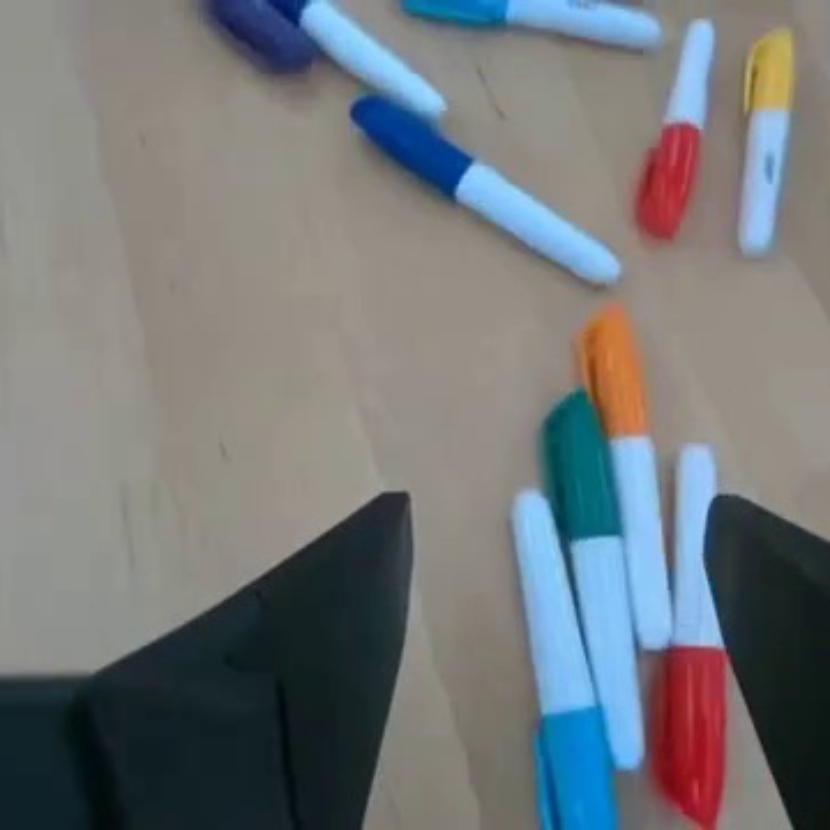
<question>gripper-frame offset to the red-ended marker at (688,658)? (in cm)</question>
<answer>3.5 centimetres to the right, then 5.7 centimetres down, then 4.5 centimetres forward</answer>
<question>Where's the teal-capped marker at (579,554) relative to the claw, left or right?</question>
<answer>right</answer>
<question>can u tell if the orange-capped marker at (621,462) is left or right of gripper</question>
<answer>right</answer>
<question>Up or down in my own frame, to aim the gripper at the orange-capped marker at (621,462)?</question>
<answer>down</answer>
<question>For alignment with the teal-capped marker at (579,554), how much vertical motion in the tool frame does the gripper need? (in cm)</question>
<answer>3.8 centimetres down</answer>
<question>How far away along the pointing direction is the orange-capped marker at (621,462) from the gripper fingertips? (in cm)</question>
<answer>7.4 centimetres</answer>
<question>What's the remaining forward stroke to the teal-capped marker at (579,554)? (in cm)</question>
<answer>5.8 centimetres</answer>
